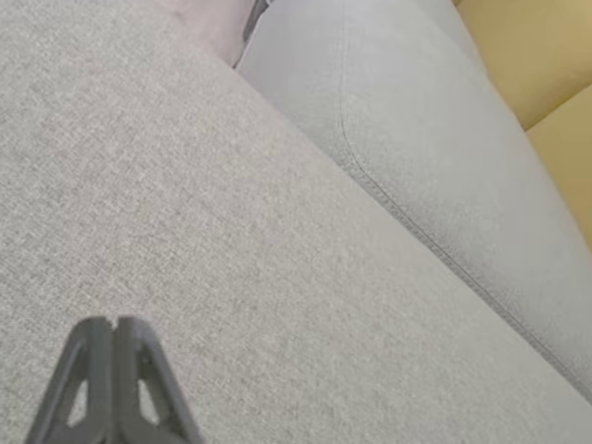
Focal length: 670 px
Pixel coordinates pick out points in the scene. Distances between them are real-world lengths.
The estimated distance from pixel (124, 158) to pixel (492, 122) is 93.6 cm.
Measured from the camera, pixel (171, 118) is 28.8 cm away.
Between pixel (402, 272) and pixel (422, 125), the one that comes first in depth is pixel (402, 272).
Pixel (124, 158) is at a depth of 23.8 cm.
